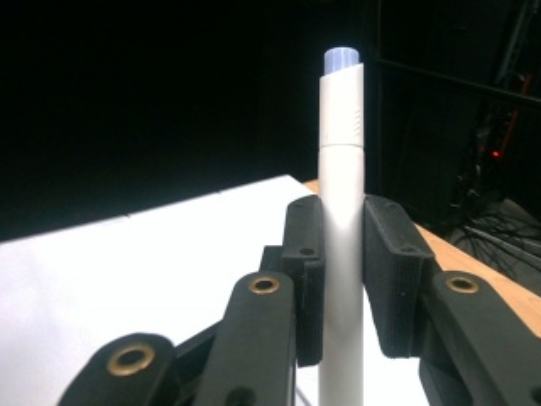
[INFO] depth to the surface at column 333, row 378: 9 cm.
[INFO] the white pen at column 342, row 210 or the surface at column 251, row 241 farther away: The surface at column 251, row 241.
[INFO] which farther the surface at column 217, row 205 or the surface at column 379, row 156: The surface at column 379, row 156.
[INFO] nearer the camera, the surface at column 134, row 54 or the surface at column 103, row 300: The surface at column 103, row 300.
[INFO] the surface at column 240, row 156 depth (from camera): 107 cm.
